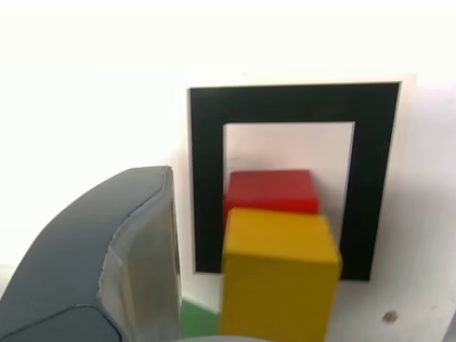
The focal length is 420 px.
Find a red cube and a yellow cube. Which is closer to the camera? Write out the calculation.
Red cube: pixel (279, 191), depth: about 19.1 cm
Yellow cube: pixel (282, 259), depth: about 15.0 cm
Depths: 15.0 < 19.1
Closer to the camera: yellow cube
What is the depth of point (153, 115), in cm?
21.7
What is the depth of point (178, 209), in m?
0.236
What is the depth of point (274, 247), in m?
0.155
